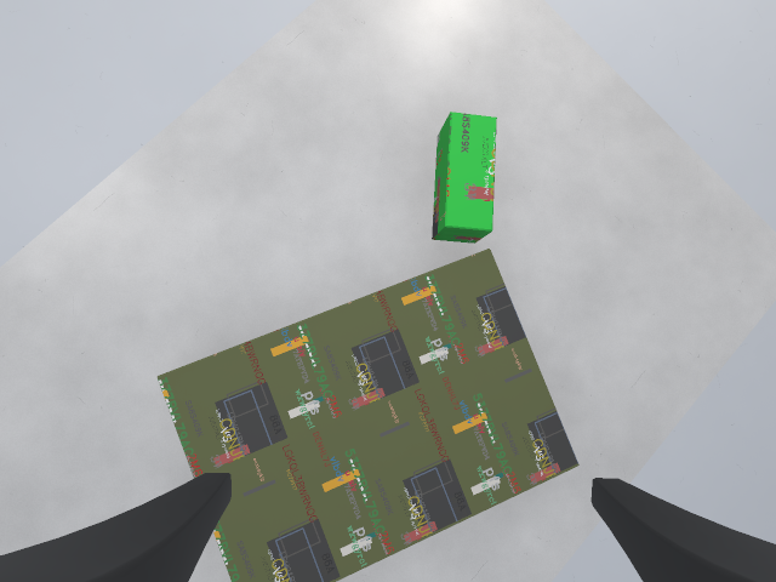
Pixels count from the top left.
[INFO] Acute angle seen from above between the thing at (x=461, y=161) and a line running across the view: 86°
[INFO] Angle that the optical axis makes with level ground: 80°
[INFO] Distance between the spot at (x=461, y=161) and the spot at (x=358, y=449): 18 cm
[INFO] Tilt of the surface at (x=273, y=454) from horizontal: 0°
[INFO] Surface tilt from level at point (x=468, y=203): 0°
